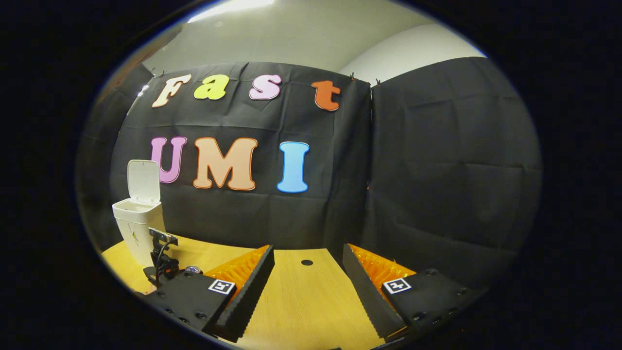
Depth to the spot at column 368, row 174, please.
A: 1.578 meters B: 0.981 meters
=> B
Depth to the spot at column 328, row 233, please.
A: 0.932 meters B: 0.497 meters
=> A
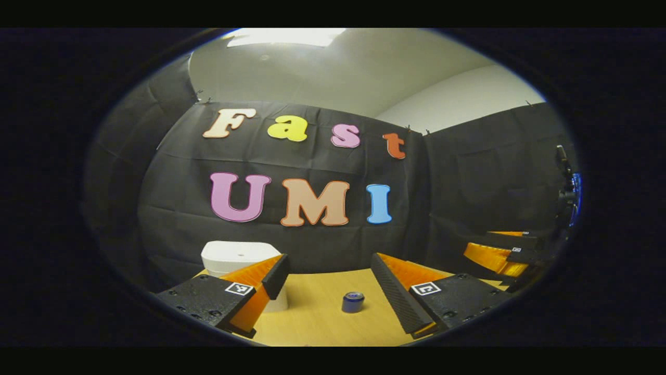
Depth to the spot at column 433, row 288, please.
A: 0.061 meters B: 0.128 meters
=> A
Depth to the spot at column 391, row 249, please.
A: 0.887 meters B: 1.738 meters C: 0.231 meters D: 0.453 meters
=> A
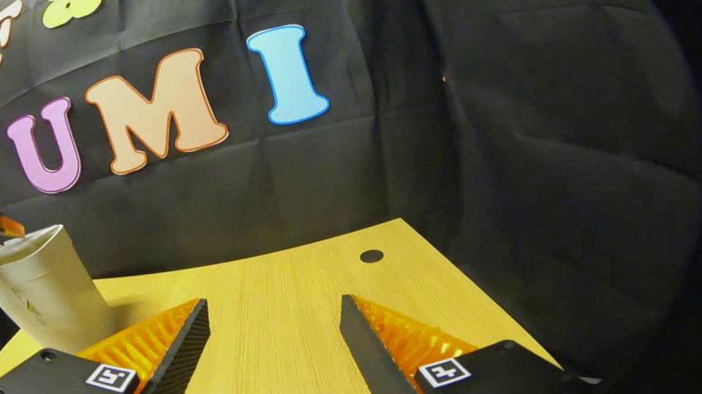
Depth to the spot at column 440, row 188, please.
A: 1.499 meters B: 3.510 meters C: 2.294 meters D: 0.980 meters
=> D
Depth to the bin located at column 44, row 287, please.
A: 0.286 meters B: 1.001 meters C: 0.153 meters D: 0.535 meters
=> A
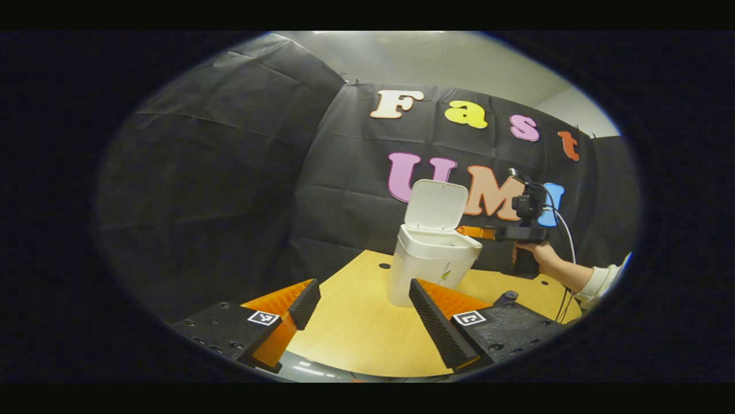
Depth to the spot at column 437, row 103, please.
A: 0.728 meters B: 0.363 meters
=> A
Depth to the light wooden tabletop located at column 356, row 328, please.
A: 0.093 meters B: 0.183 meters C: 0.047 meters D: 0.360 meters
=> D
